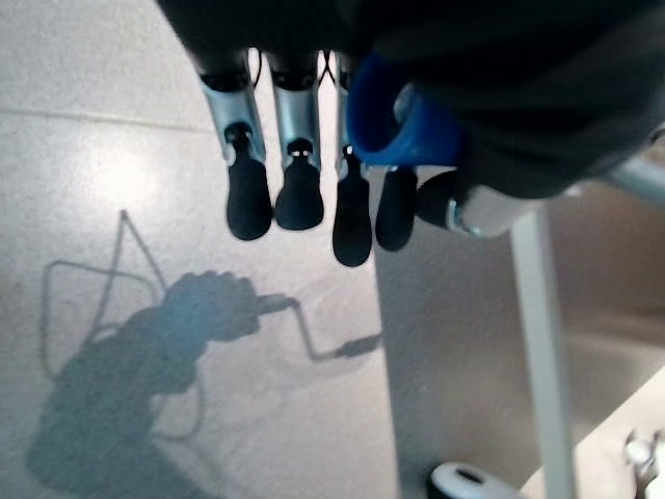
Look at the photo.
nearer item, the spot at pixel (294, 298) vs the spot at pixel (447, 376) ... The spot at pixel (294, 298).
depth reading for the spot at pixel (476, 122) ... 6 cm.
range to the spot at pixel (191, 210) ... 37 cm.
